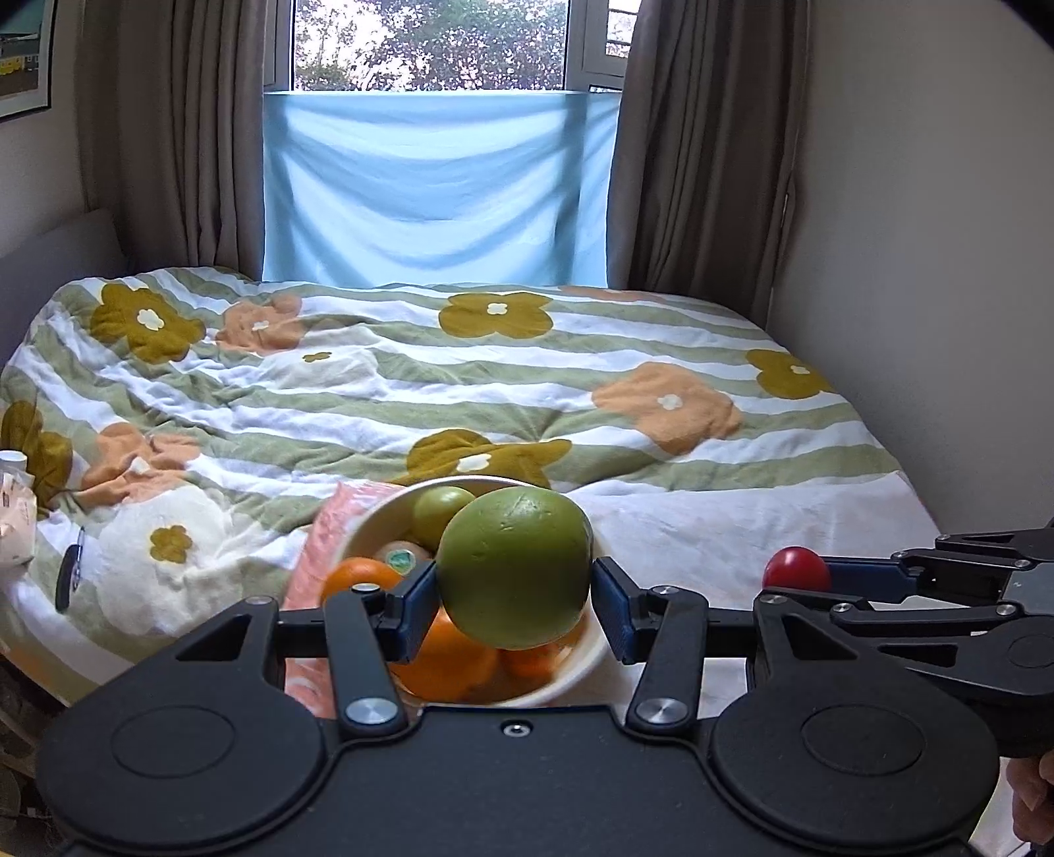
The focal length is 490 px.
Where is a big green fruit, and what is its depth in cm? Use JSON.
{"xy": [516, 567], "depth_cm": 12.7}
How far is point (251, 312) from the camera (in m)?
1.093
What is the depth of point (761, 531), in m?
0.409
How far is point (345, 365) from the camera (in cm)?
93.9
